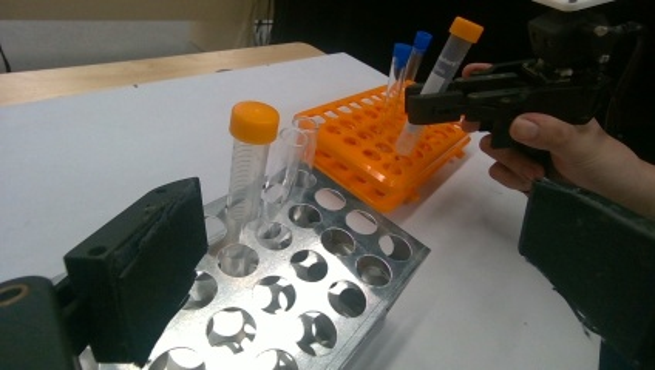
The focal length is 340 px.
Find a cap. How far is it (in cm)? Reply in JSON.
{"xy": [255, 116], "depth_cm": 14.3}
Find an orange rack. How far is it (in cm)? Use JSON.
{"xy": [383, 176], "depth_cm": 27.9}
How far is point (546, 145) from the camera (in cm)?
23.6
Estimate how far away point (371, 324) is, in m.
0.15
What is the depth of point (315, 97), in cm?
46.8
